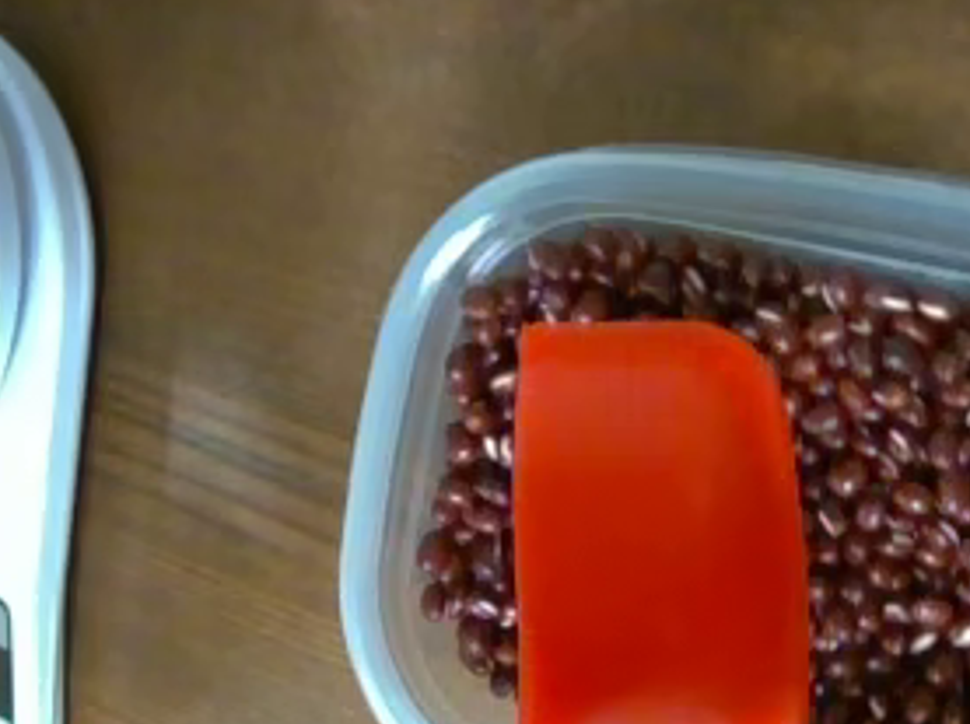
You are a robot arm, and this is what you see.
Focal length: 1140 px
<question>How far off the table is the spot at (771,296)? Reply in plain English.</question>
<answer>Its height is 4.9 centimeters.</answer>
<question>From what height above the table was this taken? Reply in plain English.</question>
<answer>The camera is at 24.2 centimeters.</answer>
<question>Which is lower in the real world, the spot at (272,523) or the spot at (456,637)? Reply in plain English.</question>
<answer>It's the spot at (272,523).</answer>
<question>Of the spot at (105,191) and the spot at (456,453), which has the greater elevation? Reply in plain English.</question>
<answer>The spot at (456,453) is higher.</answer>
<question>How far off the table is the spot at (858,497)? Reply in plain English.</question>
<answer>Its height is 3.8 centimeters.</answer>
